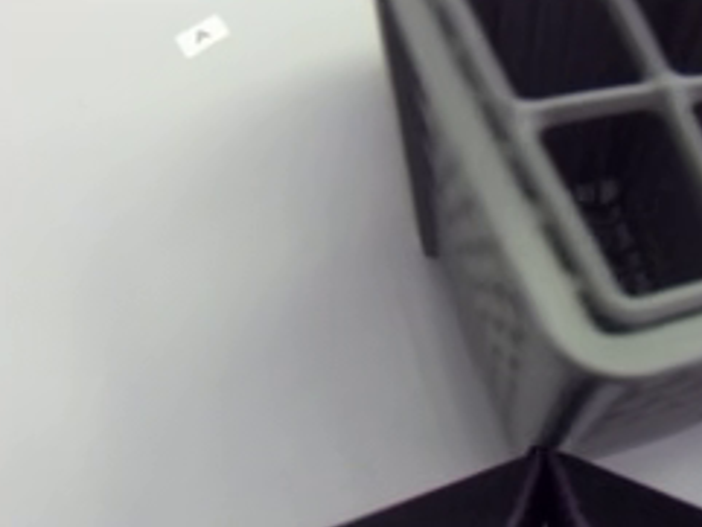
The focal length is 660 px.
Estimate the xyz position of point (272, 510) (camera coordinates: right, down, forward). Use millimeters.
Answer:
(-23, 62, 161)

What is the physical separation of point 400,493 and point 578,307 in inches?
4.02

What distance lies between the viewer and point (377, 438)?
0.536ft

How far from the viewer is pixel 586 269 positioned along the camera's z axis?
7.0 centimetres

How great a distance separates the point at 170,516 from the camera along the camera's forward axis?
16.5cm

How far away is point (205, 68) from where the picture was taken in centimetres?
22.6

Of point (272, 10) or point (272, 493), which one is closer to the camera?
point (272, 493)

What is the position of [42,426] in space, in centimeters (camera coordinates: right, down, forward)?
(-9.7, 4.6, 18.3)

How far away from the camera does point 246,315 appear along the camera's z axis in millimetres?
184

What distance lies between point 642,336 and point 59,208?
20.1 centimetres

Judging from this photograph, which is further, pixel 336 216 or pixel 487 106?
pixel 336 216

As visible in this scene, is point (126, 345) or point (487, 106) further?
point (126, 345)

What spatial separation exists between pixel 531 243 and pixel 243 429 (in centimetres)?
11.9

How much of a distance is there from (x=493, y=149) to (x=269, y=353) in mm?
113

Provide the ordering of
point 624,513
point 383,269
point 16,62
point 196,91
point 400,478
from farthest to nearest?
point 16,62
point 196,91
point 383,269
point 400,478
point 624,513

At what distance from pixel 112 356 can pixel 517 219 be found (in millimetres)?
148

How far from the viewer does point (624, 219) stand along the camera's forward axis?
0.543 ft

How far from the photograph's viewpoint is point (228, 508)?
0.163 metres

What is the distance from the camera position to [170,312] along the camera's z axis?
7.43 inches

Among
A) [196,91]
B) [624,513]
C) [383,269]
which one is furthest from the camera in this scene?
[196,91]

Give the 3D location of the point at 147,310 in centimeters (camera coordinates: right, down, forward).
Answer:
(-6.2, 1.3, 19.1)

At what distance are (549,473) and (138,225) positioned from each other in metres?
0.157

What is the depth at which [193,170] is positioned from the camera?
0.683 ft
